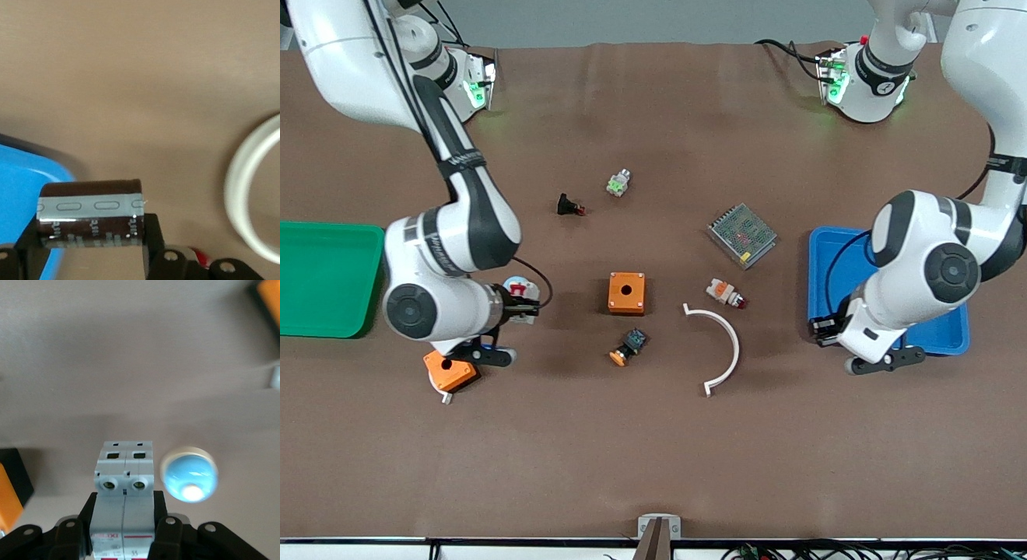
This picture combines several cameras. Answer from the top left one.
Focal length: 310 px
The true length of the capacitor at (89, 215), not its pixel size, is 2 inches.
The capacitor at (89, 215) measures 1 inch across.
